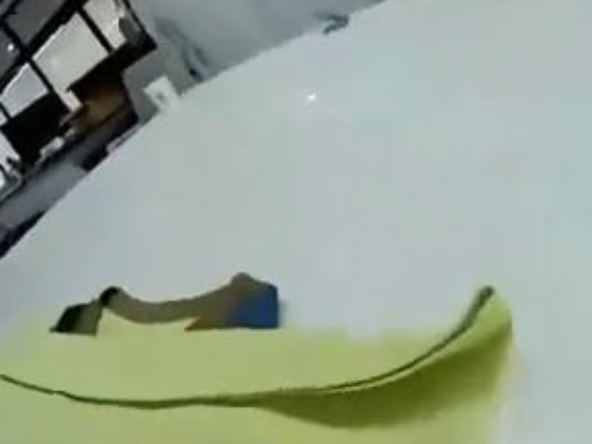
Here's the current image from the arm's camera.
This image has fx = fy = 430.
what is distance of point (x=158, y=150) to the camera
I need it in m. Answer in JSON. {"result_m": 0.666}
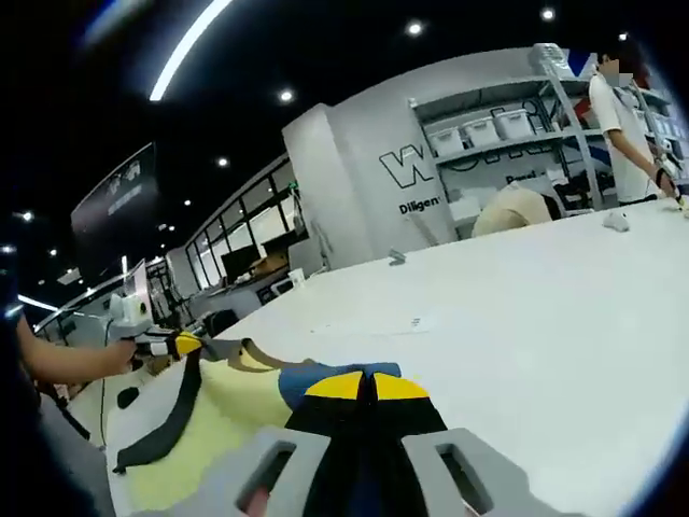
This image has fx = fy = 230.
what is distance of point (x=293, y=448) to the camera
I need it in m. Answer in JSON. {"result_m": 0.054}
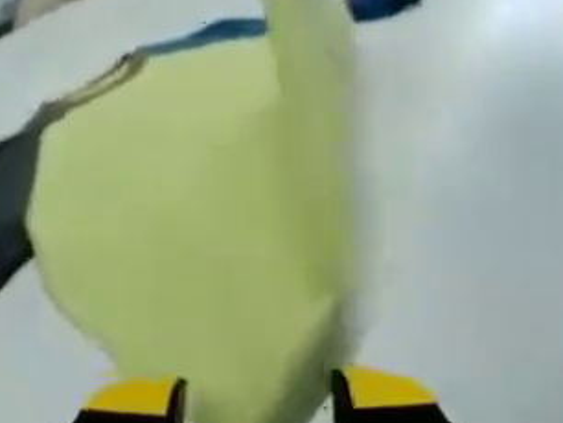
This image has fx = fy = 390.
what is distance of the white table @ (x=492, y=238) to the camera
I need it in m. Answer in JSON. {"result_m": 0.201}
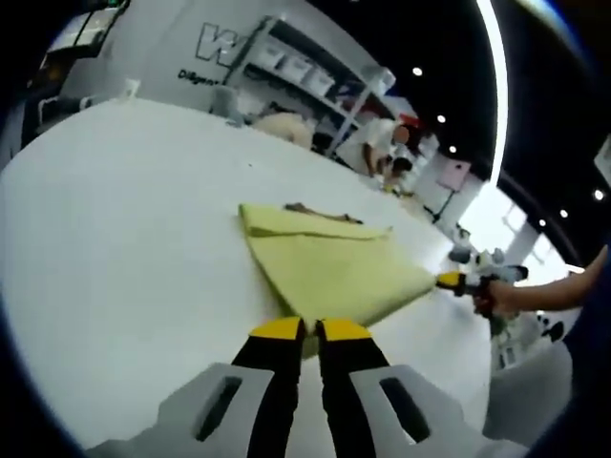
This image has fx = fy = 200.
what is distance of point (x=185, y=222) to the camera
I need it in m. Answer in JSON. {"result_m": 0.168}
